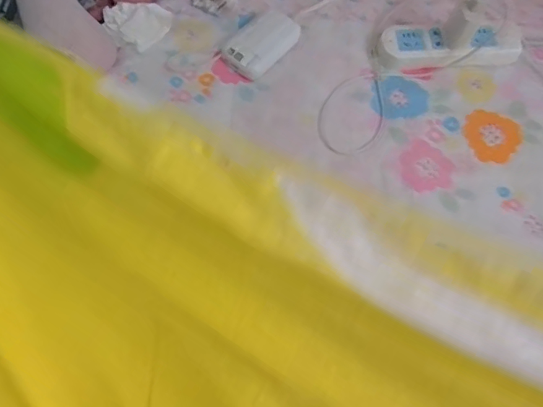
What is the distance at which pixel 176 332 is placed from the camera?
0.29 metres

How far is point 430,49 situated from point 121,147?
0.49 m

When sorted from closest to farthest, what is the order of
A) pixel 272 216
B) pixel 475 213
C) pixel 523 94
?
pixel 272 216 < pixel 475 213 < pixel 523 94

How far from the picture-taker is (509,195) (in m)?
0.56

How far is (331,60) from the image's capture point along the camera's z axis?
2.030 ft

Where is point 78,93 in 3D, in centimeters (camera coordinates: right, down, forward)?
(-9.9, -5.6, 23.5)

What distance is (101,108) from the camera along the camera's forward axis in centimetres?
23.2

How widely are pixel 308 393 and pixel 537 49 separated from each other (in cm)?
57.0

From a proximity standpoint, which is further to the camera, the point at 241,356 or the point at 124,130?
the point at 241,356

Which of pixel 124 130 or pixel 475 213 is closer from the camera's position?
pixel 124 130

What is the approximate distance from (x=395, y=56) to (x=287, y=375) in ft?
1.54

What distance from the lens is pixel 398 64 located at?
61.9cm

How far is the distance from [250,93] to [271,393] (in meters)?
0.41

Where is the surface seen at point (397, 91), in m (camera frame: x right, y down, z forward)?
(0.155, -0.140, 0.603)

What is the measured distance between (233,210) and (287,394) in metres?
0.12

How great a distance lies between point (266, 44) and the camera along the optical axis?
1.972 feet

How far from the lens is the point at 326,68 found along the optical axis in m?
0.61

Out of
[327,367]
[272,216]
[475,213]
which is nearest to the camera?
[272,216]

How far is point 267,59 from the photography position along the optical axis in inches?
23.78

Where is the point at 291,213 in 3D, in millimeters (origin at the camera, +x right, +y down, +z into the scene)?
(9, 4, 228)

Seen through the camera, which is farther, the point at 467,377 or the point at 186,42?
the point at 186,42

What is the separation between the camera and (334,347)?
0.26 m

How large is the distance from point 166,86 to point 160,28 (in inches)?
3.31
